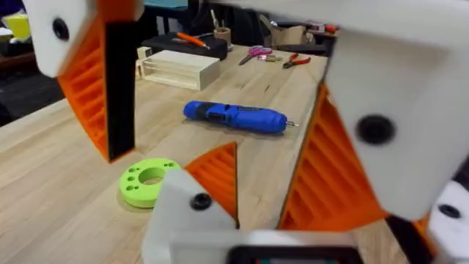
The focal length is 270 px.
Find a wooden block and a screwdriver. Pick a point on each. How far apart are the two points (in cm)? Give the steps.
Wooden block: at (176, 69), depth ≈ 69.5 cm
Screwdriver: at (256, 119), depth ≈ 49.3 cm
Gap in the image plane ≈ 23.8 cm
Depth gap = 69.5 − 49.3 = 20.2 cm
Distance = √(gap in the image plane² + depth gap²) = √(23.8² + 20.2²) = 31.2 cm
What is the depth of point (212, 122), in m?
0.547
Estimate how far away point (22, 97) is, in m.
2.626
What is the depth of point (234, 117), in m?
0.505
